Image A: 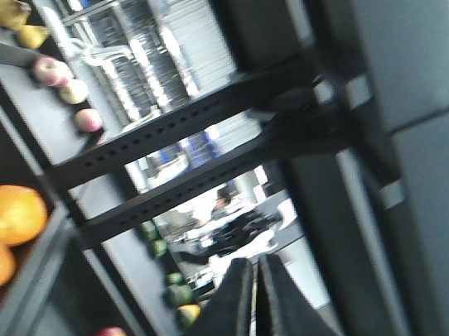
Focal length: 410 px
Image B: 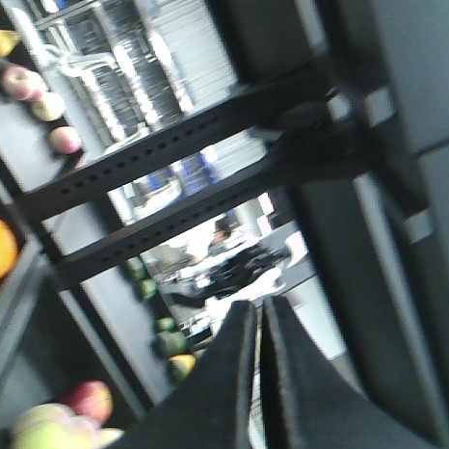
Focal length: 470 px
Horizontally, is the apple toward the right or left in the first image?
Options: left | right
left

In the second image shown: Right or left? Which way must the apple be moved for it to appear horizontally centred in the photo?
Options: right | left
right

